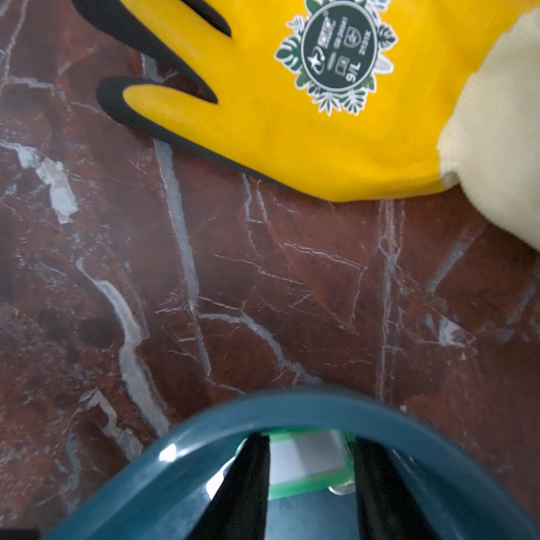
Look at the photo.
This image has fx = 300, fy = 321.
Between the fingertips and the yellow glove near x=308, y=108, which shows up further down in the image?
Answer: The fingertips
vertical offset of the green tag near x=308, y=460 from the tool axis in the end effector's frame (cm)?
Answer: 2.3 down
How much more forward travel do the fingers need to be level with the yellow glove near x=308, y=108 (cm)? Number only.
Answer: 6.4
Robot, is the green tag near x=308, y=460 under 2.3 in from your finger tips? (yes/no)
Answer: Yes
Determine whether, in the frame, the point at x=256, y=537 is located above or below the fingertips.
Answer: Below
